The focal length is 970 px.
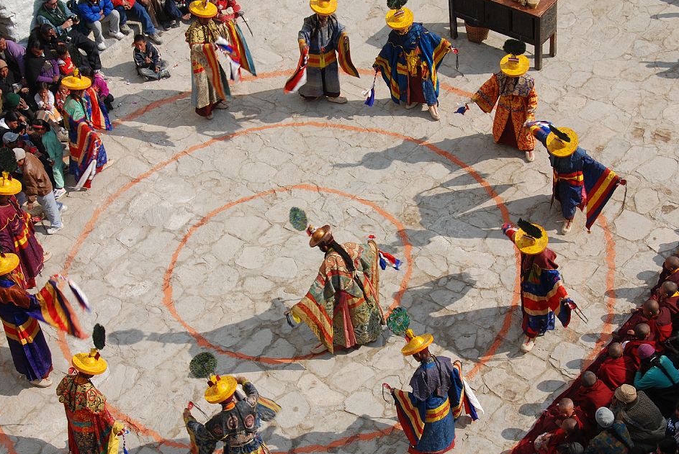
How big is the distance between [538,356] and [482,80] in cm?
595

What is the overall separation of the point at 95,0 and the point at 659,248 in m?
10.2

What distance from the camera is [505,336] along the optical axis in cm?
1226

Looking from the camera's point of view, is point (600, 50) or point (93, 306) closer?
point (93, 306)

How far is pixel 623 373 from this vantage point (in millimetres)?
10647

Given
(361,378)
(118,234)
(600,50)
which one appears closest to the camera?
(361,378)

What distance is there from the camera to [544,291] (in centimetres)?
1155

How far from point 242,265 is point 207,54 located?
3707 millimetres

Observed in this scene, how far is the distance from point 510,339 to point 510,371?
1.71ft

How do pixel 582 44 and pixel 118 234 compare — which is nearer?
pixel 118 234

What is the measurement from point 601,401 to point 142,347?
5815 millimetres

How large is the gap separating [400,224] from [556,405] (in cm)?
422

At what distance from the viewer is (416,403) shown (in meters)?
10.5

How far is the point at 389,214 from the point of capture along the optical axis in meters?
14.1

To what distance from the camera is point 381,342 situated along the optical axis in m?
12.3

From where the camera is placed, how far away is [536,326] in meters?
11.9

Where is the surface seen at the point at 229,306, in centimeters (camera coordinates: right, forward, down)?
(-148, 1301, 108)

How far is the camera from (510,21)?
53.5 feet

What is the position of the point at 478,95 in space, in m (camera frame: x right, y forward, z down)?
(2.09, 14.62, -1.98)

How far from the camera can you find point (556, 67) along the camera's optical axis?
16371mm

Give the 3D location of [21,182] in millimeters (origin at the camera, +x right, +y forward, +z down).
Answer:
(-4432, 13552, -622)

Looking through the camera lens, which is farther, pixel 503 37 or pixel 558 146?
pixel 503 37

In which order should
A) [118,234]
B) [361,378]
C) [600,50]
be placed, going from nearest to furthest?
[361,378] → [118,234] → [600,50]
